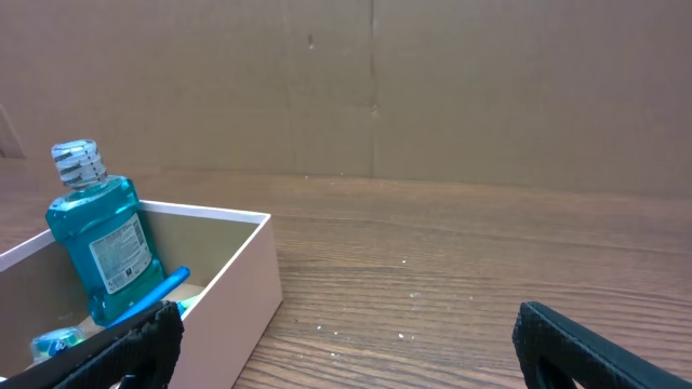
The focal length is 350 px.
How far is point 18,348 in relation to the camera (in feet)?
0.960

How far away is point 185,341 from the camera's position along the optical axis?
0.696ft

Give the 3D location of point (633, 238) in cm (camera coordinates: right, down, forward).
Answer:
(36.5, 5.7, 43.7)

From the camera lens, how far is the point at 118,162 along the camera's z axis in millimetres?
752

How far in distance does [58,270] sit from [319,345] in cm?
24.7

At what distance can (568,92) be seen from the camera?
1.657ft

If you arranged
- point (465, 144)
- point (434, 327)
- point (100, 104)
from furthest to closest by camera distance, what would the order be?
point (100, 104) → point (465, 144) → point (434, 327)

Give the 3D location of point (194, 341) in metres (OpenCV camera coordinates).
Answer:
(-0.094, 0.094, 0.221)

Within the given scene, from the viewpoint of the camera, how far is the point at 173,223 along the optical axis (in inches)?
13.79

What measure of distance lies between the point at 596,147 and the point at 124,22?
804mm

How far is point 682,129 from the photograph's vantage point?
1.618ft

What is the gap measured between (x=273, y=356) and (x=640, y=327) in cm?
33.1

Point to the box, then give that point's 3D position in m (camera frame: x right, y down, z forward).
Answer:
[243,286], at (-0.079, 0.074, 0.278)

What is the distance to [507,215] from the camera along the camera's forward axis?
50.0cm

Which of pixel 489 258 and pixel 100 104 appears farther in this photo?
pixel 100 104

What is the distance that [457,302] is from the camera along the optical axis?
13.92 inches

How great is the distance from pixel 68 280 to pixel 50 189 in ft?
1.438

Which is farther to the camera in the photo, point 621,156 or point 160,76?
point 160,76
